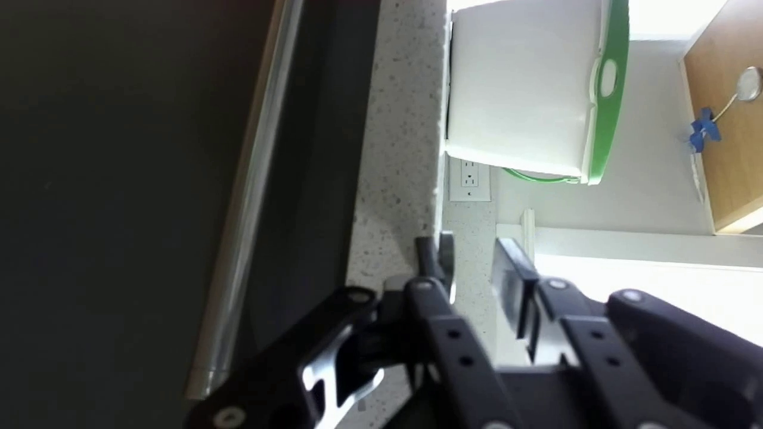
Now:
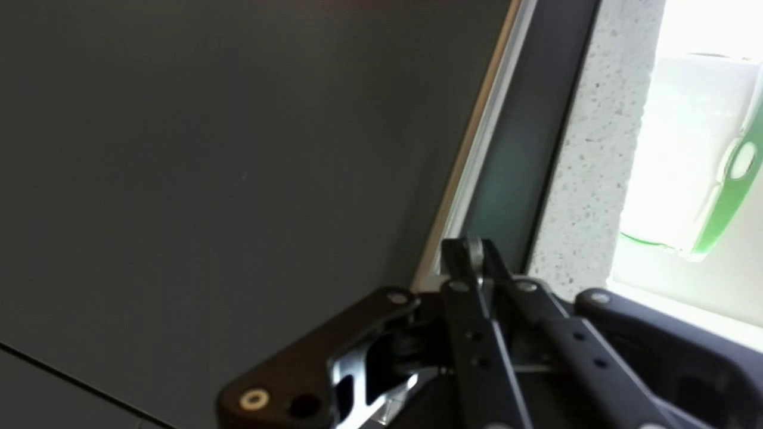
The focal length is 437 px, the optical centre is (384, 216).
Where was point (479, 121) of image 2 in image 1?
[269, 60]
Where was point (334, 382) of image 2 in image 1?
on the gripper
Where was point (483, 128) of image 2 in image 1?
[274, 67]
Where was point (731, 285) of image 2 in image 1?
[643, 203]
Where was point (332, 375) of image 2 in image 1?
on the gripper
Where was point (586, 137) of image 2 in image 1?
[393, 57]
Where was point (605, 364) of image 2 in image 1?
on the gripper
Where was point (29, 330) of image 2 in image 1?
out of view
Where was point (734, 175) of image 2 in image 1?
[604, 94]
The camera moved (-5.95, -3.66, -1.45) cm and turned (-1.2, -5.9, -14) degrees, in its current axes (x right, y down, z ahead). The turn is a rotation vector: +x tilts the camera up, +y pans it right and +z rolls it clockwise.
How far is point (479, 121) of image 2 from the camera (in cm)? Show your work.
Same point in image 1: (269, 60)
Lens distortion: small
Corrected for the turn = (269, 60) rotated by (1.2, 5.9, 14) degrees = (356, 35)
Disparity in x = 356 − 479 = -123 px
Pixels from centre = 356 − 384 = -28 px
Depth = (focal length × move right − pixels from centre × move ahead) ÷ disparity = (437 × (-5.95) − (-28) × (-1.45)) ÷ (-123) = (-2600.15 − 40.6) ÷ (-123) = -2640.75 ÷ (-123) = 21.5 cm
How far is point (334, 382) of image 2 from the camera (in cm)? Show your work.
Same point in image 1: it moves with the camera, so can't triangulate
Depth ≈ 9.4 cm
